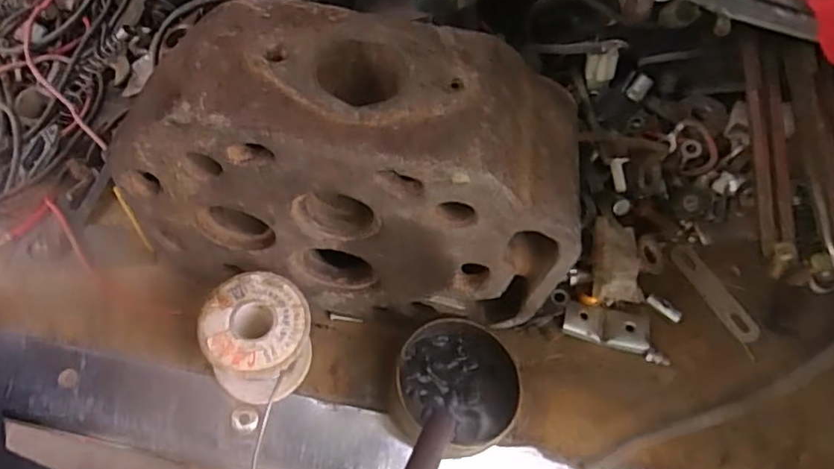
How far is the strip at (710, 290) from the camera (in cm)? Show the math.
Opposite edges: (674, 246), (755, 343)
Physical span ≈ 7.5 cm
Span in the image = sqrt((755 - 674)^2 + (343 - 246)^2) = 126 px
Focal length ≈ 560 px
Distance = focal length * physical span / span in the image = 560 * 7.5 / 126 = 33.3 cm
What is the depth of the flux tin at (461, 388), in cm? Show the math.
Opposite edges: (456, 318), (456, 458)
Physical span ≈ 7.4 cm
Span in the image = 458 - 318 = 140 px
Distance = focal length * physical span / span in the image = 560 * 7.4 / 140 = 29.6 cm
